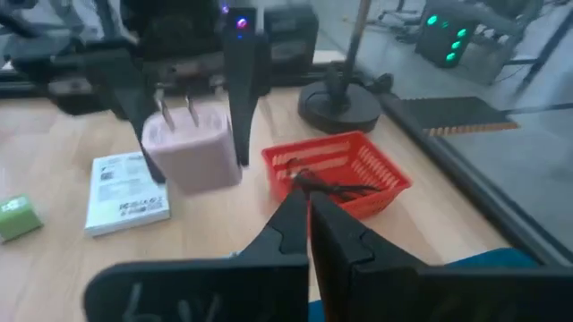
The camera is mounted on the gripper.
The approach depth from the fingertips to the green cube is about one hundred fifty-six millimetres.
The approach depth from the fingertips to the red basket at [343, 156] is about three hundred two millimetres.
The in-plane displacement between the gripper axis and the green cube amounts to two hundred eighty millimetres left and one hundred seven millimetres down.
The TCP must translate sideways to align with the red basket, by seventy-two millimetres right.
